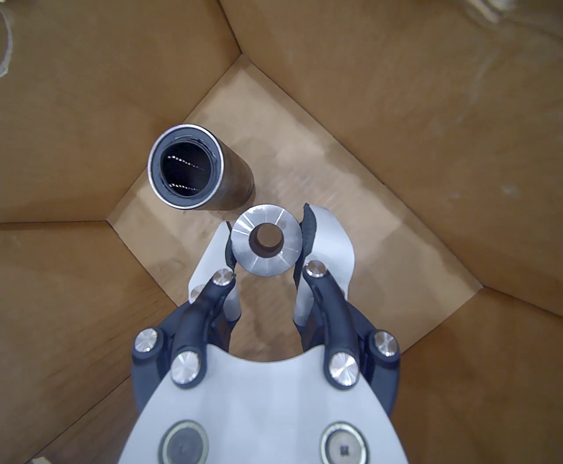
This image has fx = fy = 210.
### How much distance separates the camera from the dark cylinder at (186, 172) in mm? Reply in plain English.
In camera coordinates, the dark cylinder at (186, 172) has a depth of 138 millimeters.

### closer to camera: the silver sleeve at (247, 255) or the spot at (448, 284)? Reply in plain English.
Weighing the silver sleeve at (247, 255) against the spot at (448, 284) for camera distance, the nearer is the silver sleeve at (247, 255).

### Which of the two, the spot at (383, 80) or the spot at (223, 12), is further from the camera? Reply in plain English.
Ranking the spot at (383, 80) and the spot at (223, 12) by depth, the farther comes out as the spot at (223, 12).

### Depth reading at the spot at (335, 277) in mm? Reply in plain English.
The spot at (335, 277) has a depth from the camera of 82 millimeters.

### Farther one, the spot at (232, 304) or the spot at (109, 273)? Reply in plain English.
Checking the spot at (232, 304) against the spot at (109, 273), the farther from the camera turns out to be the spot at (109, 273).

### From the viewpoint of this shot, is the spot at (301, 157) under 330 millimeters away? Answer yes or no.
Yes.

